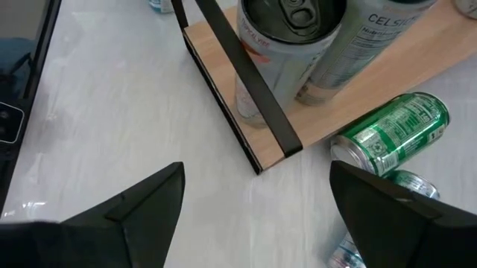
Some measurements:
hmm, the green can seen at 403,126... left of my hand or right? Right, judging by the image.
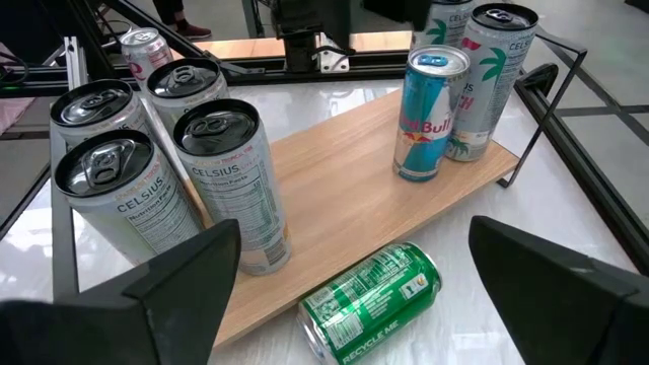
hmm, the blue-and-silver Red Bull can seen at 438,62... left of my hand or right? Right, judging by the image.
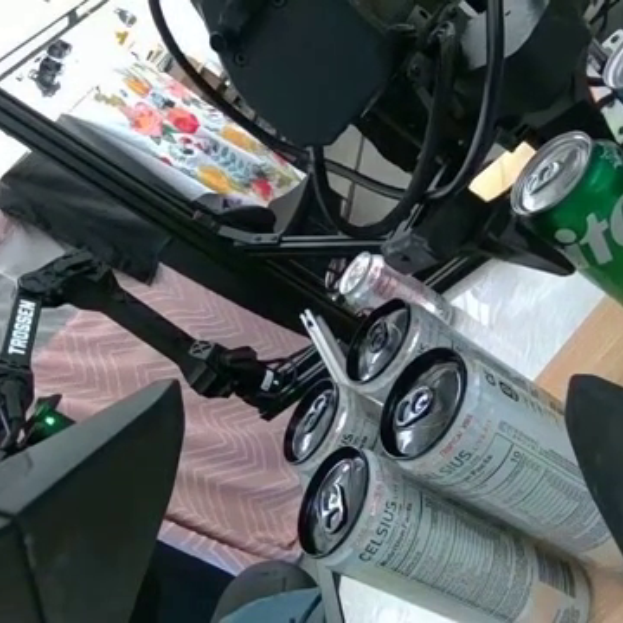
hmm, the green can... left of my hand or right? Right, judging by the image.
